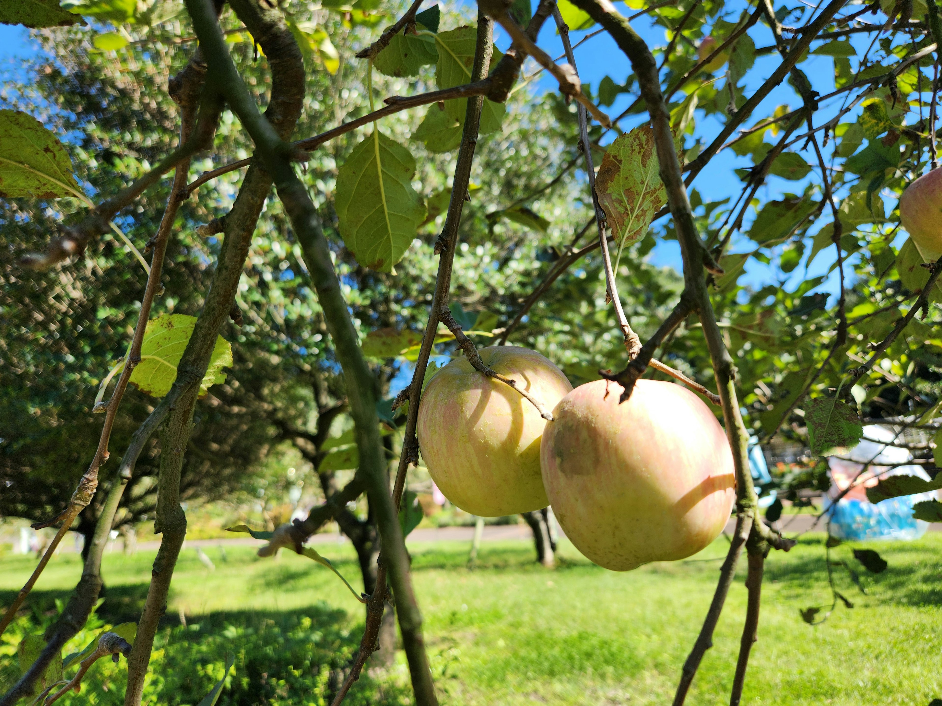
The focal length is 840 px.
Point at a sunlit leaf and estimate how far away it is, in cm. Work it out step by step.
Location: (379, 202)
Opposite edges: (377, 129), (381, 270)
Size in pixels = √((381 − 377)² + (270 − 129)²) = 141 px
Real size ≈ 8.0 cm
Distance from the camera = focal length × real size ÷ size in pixels = 840 × 8.0 ÷ 141 = 47.7 cm
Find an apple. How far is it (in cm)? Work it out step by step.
Location: (637, 473)
Opposite edges: (546, 423), (724, 524)
Size in pixels = √((724 − 546)² + (524 − 423)²) = 205 px
Real size ≈ 8.5 cm
Distance from the camera = focal length × real size ÷ size in pixels = 840 × 8.5 ÷ 205 = 34.8 cm
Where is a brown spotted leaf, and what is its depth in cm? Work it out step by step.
Location: (630, 185)
Opposite edges: (620, 250), (636, 127)
Size in pixels = √((636 − 620)² + (250 − 127)²) = 124 px
Real size ≈ 5.5 cm
Distance from the camera = focal length × real size ÷ size in pixels = 840 × 5.5 ÷ 124 = 37.3 cm
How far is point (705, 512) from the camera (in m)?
0.350
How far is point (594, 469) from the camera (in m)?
0.345
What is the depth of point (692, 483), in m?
0.344
